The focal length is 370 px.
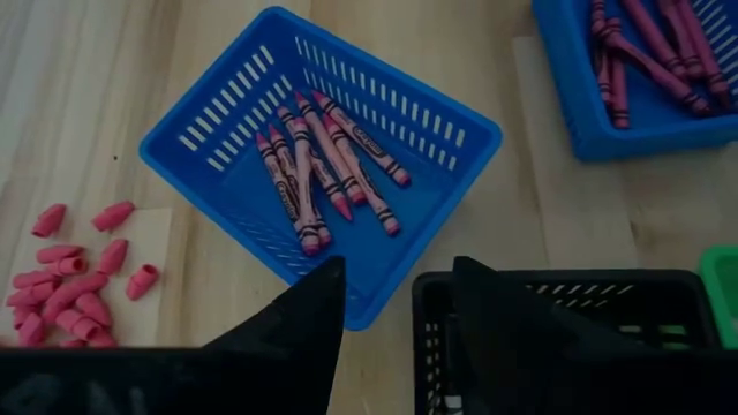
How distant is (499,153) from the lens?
22.7cm

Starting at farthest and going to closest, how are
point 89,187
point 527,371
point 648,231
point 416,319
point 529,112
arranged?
point 89,187 → point 529,112 → point 648,231 → point 416,319 → point 527,371

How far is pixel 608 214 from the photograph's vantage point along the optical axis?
0.207 meters

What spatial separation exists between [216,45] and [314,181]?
14.6cm

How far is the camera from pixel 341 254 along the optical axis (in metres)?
0.218

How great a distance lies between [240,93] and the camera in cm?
22.3

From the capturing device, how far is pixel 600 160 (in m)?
0.213

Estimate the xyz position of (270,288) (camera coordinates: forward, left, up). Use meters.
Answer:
(0.222, 0.060, -0.046)

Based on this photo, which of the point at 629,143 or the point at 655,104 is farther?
the point at 655,104

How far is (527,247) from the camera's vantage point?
0.209 m

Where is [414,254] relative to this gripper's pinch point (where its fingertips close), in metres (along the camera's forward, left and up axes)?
(0.050, -0.008, 0.001)

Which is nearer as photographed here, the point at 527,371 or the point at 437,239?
the point at 527,371

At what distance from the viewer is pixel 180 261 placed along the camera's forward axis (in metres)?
0.236

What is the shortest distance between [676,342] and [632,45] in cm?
16.7

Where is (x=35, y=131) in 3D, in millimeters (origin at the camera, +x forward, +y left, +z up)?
(284, 258, 61)

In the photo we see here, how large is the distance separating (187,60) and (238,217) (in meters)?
0.161

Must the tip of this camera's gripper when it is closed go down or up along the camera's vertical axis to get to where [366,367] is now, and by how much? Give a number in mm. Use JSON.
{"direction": "down", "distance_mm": 66}

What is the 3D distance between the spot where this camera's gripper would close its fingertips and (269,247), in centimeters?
9.2

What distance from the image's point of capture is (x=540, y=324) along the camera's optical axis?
2.61 inches

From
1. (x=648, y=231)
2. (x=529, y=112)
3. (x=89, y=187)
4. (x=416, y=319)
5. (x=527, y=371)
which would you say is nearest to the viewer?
(x=527, y=371)

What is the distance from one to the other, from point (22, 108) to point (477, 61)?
35.0cm

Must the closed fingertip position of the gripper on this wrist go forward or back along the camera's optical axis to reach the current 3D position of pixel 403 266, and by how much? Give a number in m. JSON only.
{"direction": "forward", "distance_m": 0.050}

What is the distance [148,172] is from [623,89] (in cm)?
30.9

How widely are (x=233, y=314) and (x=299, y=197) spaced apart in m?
0.079

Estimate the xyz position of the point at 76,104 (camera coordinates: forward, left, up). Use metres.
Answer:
(0.287, 0.229, 0.083)

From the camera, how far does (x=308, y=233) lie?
8.37 inches

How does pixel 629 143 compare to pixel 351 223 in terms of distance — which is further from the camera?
pixel 351 223
